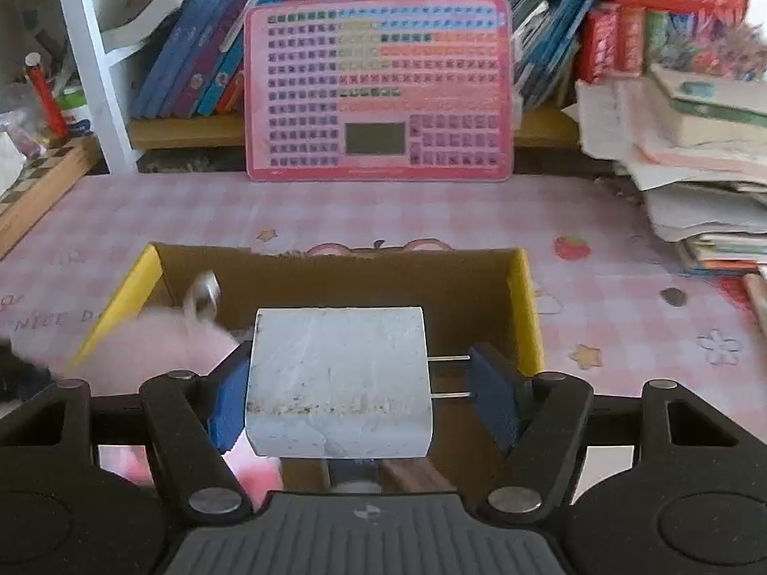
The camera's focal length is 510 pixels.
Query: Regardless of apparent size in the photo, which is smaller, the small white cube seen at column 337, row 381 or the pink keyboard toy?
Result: small white cube
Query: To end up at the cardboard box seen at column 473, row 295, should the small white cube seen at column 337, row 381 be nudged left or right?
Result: right
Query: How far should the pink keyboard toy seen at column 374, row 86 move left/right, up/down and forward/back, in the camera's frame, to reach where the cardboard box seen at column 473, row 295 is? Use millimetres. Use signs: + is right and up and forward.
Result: (54, -206, -266)
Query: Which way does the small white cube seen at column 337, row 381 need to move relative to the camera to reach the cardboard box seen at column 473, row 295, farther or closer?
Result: farther
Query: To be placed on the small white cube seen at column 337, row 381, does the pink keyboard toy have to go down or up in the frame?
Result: down
